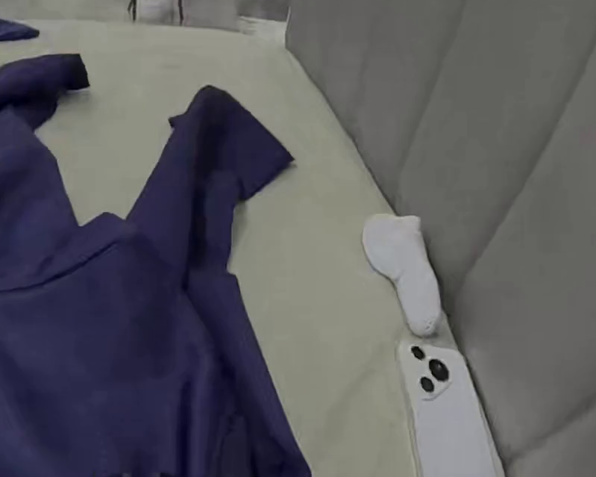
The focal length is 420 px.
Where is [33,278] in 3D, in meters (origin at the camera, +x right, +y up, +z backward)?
(-0.187, -0.026, -0.260)

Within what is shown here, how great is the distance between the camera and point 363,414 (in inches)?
11.51

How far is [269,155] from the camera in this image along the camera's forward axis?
1.617 ft

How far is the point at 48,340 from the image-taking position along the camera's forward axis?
23.3 centimetres

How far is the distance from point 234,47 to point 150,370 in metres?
0.78

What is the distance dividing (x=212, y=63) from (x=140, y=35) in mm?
204

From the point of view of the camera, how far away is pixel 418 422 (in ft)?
0.98

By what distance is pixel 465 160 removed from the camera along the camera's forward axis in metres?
0.39

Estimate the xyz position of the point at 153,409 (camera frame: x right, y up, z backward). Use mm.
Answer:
(-82, -101, -226)

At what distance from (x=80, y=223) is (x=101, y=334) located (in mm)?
128

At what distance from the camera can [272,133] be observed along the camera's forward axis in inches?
22.30

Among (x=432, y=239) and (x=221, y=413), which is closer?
(x=221, y=413)

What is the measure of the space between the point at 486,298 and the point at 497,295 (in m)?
0.01

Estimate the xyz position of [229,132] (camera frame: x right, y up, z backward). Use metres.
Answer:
(-0.073, 0.121, -0.475)

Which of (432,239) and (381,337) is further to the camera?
(432,239)

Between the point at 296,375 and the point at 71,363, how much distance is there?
0.16 meters

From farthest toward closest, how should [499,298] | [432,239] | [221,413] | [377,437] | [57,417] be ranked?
[432,239], [499,298], [377,437], [221,413], [57,417]

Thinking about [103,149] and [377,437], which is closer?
[377,437]

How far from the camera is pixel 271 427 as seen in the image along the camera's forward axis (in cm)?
24.5

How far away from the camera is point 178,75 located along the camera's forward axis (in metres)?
0.65

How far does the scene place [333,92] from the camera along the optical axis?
690mm

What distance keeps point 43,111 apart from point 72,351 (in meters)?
0.36

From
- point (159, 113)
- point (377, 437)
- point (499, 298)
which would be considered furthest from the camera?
point (159, 113)
